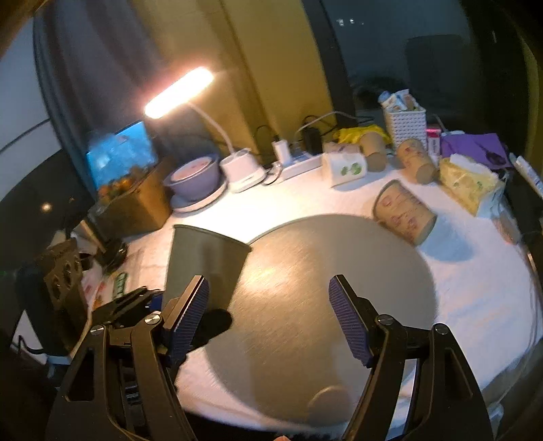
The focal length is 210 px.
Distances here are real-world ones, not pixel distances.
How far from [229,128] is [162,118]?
0.227 meters

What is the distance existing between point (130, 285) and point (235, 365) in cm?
31.3

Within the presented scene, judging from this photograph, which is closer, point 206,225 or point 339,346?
point 339,346

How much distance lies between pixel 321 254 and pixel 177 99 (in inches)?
15.52

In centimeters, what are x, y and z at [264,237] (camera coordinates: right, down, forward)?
(-0.8, 2.9, 36.8)

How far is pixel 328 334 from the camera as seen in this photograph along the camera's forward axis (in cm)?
20.0

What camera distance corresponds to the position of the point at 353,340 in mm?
76

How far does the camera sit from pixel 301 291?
0.263 metres

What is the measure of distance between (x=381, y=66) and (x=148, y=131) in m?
0.801

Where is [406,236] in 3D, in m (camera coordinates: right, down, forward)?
(0.187, 0.020, 0.238)

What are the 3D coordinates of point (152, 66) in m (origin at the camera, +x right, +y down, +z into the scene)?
(-0.333, -0.445, 0.406)

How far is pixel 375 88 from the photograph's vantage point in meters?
0.524

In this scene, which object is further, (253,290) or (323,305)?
(253,290)

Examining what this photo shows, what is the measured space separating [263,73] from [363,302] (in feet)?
1.705

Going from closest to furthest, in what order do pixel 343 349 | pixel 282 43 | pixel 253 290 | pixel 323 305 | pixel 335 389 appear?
1. pixel 335 389
2. pixel 343 349
3. pixel 323 305
4. pixel 253 290
5. pixel 282 43

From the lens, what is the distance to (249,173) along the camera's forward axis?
1.794 ft

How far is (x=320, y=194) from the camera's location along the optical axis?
1.372ft

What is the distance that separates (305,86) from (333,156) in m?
0.216

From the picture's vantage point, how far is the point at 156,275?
0.371 m

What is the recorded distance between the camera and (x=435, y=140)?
35.2cm

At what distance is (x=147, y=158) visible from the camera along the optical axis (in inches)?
20.77

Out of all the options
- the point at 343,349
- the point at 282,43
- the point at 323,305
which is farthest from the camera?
the point at 282,43

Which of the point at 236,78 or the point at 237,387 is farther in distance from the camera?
the point at 236,78
